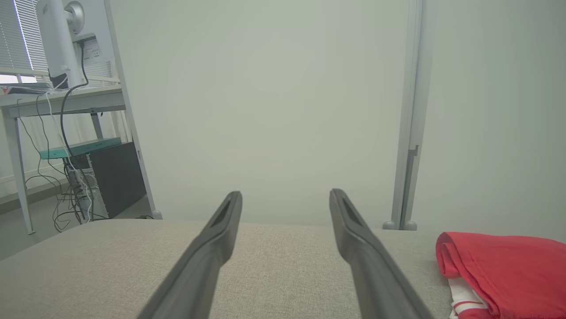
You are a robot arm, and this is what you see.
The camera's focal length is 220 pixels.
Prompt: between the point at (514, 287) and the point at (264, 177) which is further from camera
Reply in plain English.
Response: In terms of distance to the camera, between the point at (514, 287) and the point at (264, 177) the larger belongs to the point at (264, 177).

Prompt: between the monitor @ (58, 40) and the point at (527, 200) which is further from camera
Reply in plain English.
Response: In terms of distance to the camera, between the monitor @ (58, 40) and the point at (527, 200) the larger belongs to the monitor @ (58, 40).

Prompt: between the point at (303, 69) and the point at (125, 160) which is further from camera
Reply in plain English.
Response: In terms of distance to the camera, between the point at (303, 69) and the point at (125, 160) the larger belongs to the point at (125, 160).

